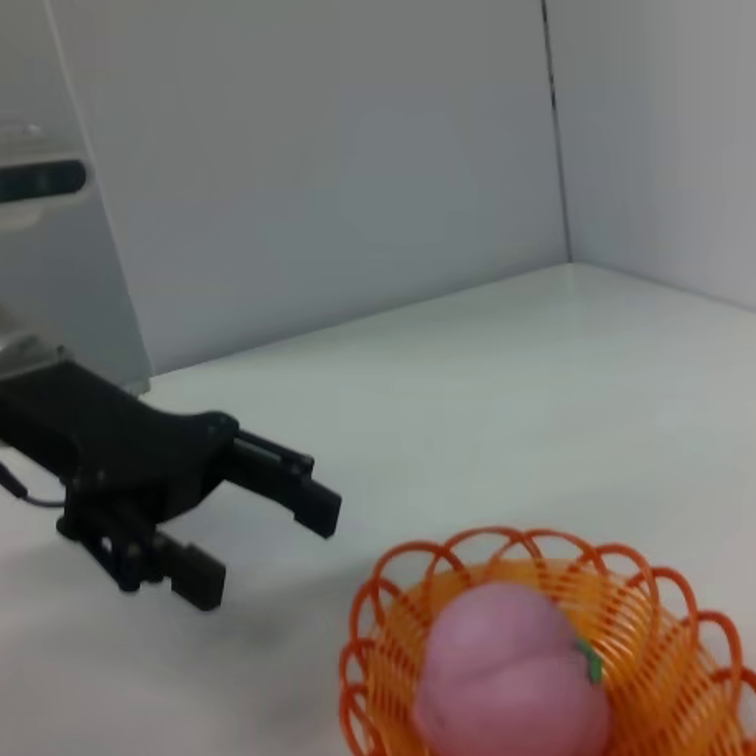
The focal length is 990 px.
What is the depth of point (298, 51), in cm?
81.9
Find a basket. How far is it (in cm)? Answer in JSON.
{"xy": [669, 630], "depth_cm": 34.5}
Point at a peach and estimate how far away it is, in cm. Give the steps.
Pixel: (508, 695)
Edges: (420, 675), (588, 675)
Size in the image = 588 - 420 = 168 px
True size ≈ 5.1 cm
Distance = focal length · true size / size in the image = 990 · 5.1 / 168 = 30.1 cm
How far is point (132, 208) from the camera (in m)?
0.811
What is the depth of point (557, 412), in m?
0.615
